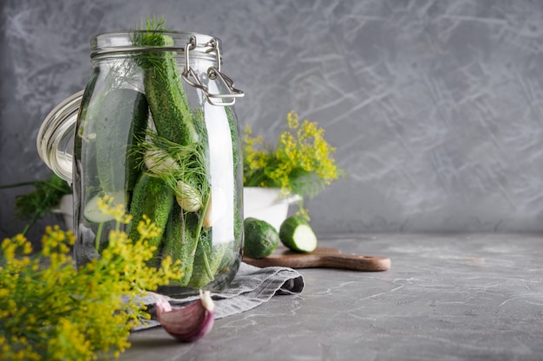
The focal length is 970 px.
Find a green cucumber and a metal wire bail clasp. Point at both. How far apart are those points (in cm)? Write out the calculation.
Green cucumber: pixel (166, 92), depth ≈ 73.5 cm
Metal wire bail clasp: pixel (212, 76), depth ≈ 77.0 cm
Difference in the image plane ≈ 3.6 cm
Depth difference = 77.0 - 73.5 = 3.5 cm
Distance = sqrt(difference in the image plane^2 + depth difference^2) = sqrt(3.6^2 + 3.5^2) = 5.0 cm
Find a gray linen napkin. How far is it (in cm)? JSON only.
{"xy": [241, 292], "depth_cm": 79.3}
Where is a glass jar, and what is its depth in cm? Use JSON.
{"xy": [154, 152], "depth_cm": 72.8}
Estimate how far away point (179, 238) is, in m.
0.74
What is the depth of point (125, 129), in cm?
73.3
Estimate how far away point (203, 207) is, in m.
0.74
